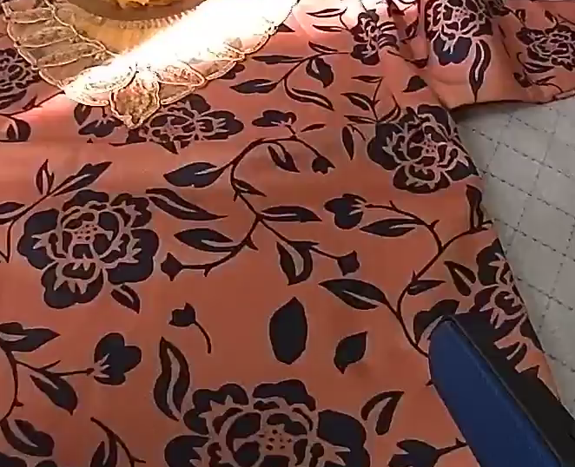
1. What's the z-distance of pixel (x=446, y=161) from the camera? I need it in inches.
Approximately 12.8 in.
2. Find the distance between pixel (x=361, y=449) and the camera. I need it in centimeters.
Approximately 21.7 cm.
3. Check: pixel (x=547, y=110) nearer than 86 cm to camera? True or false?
True.
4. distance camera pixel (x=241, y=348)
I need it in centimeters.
Depth: 24.4 cm.
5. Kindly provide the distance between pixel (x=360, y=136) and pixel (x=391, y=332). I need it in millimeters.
Straight line: 132 mm.
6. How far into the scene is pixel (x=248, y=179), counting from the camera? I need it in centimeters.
30.7 cm or so.
